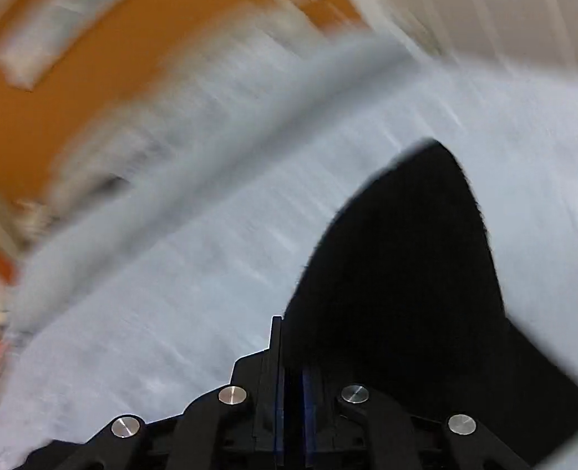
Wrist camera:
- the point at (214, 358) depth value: 0.39 meters
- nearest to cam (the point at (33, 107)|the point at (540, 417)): the point at (540, 417)
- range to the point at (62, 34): 1.53 meters
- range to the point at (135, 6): 1.56 meters
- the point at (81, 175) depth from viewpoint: 1.73 meters
